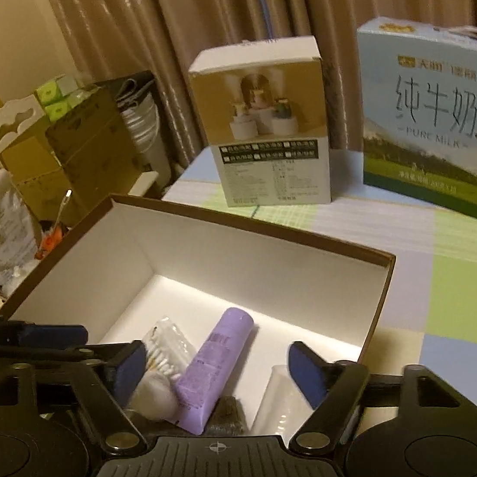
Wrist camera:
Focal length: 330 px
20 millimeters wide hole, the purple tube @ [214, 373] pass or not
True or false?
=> False.
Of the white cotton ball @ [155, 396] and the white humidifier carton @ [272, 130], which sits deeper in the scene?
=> That would be the white humidifier carton.
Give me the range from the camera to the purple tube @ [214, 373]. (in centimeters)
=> The depth is 24.2 centimeters.
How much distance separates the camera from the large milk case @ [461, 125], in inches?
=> 9.3 inches.
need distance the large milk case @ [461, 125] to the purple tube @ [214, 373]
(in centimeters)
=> Best guess: 33.9 centimeters.
